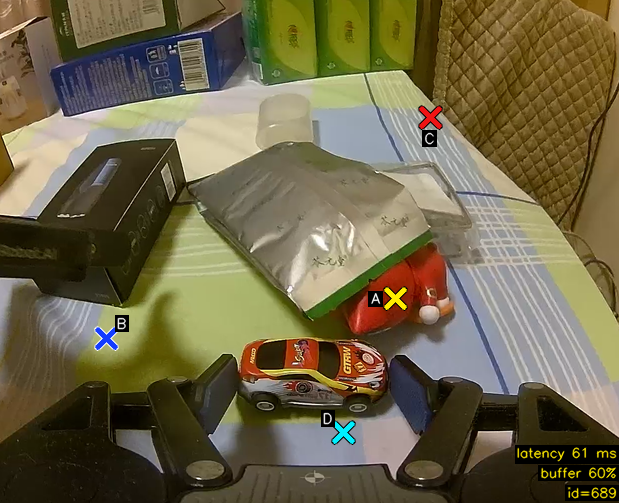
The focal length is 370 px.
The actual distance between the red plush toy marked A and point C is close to 294 mm.
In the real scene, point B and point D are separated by 143 mm, point to point.
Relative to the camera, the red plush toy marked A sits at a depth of 165 mm.
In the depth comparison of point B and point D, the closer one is point D.
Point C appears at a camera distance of 384 mm.
